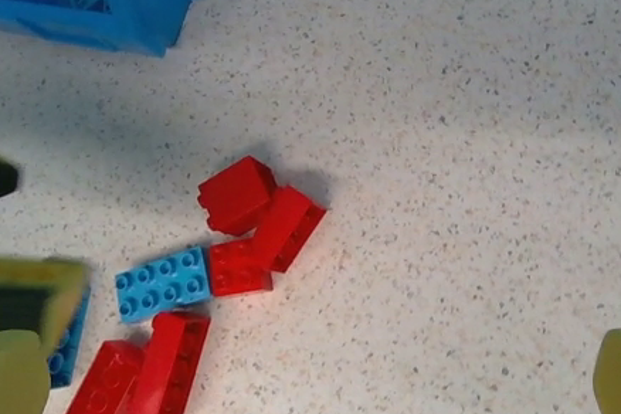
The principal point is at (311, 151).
Query: Estimate the position of the red bricks with respect to the gripper's fingertips: three numbers x, y, z in millimetres, camera axes x right, y down, z forward.
Result: (-47, -9, 238)
